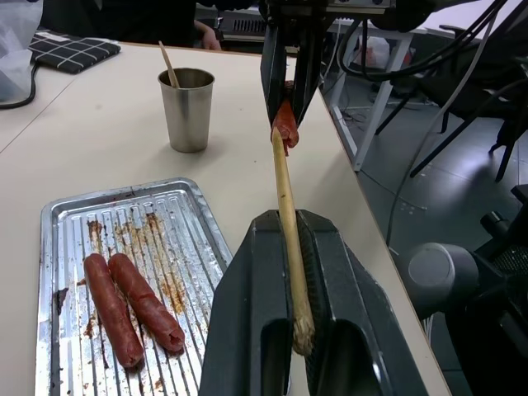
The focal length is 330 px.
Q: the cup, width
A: 51 mm
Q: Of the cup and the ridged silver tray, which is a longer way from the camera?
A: The cup
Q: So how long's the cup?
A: 99 mm
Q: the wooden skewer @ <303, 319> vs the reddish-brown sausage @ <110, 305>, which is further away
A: The reddish-brown sausage
